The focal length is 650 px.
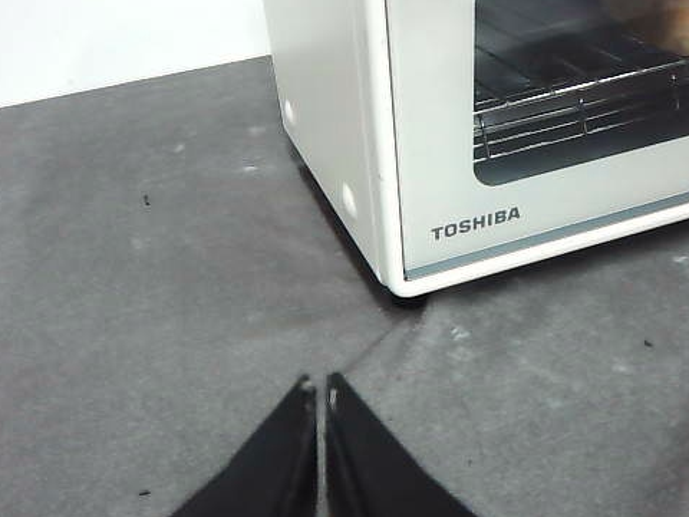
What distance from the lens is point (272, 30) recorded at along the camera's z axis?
15.16 inches

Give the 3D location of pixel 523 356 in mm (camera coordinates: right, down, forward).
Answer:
(77, 42, 286)

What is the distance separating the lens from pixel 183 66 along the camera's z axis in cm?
65.3

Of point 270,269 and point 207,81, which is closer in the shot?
point 270,269

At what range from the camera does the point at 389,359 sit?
0.957ft

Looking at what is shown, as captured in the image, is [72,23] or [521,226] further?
[72,23]

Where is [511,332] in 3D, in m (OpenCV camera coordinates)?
(0.075, 0.033, 0.299)

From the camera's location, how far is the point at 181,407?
11.05 inches

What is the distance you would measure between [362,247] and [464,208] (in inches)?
2.09

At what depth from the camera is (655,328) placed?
0.962 ft

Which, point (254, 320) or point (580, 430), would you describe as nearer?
point (580, 430)

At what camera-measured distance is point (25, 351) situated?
12.66 inches

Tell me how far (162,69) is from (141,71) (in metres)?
0.021

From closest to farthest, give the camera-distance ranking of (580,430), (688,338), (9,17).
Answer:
(580,430)
(688,338)
(9,17)

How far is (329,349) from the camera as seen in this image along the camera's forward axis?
30.1 centimetres

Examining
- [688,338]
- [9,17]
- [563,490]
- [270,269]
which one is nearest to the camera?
[563,490]

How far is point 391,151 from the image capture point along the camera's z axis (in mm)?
251

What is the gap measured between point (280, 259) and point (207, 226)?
6.5 cm

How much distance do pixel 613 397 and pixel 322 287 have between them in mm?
145

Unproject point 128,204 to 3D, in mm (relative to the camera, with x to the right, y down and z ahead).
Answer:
(-146, -37, 437)

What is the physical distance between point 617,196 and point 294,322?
0.161 metres

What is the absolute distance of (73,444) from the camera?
0.884 feet

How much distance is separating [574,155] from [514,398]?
10.8 cm
